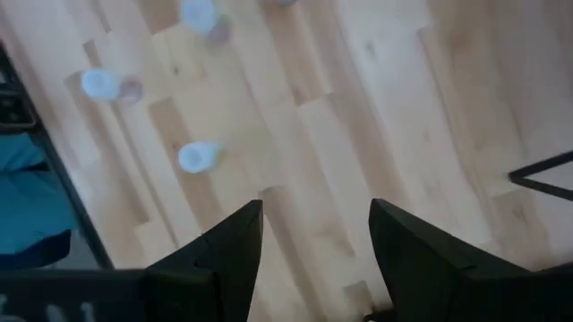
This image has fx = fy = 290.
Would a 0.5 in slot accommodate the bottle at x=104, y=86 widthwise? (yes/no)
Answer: no
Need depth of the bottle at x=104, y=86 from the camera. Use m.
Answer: 0.309
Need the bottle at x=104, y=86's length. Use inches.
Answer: 2.7
